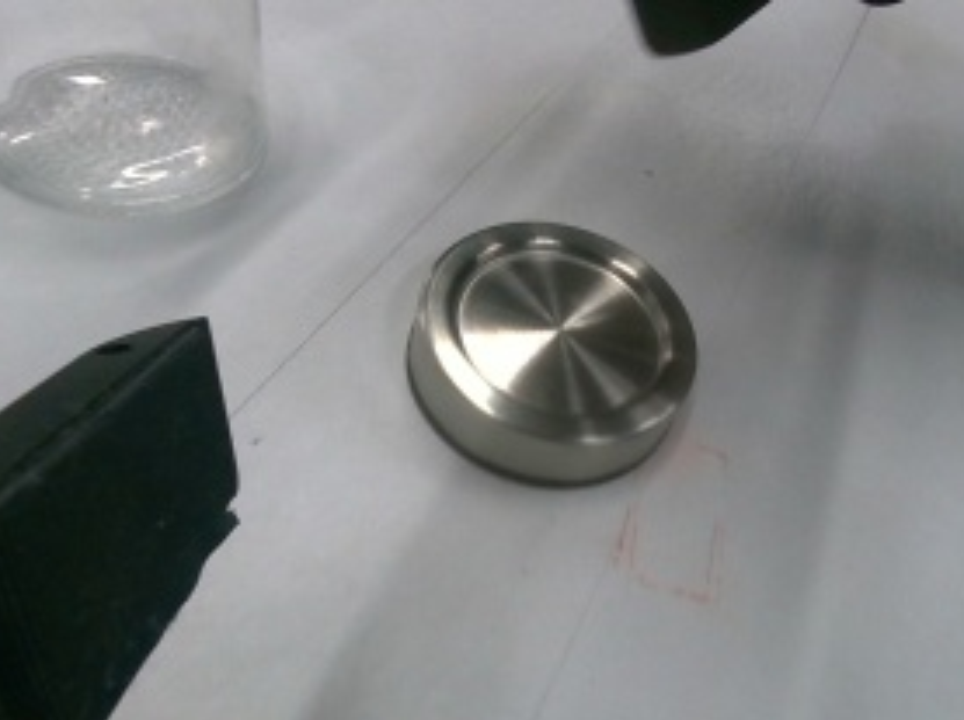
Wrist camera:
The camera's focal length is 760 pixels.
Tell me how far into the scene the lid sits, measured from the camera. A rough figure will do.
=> around 19 centimeters
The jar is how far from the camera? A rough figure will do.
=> around 20 centimeters
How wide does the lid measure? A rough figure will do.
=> around 7 centimeters
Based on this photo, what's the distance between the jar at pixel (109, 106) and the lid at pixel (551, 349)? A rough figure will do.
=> around 14 centimeters
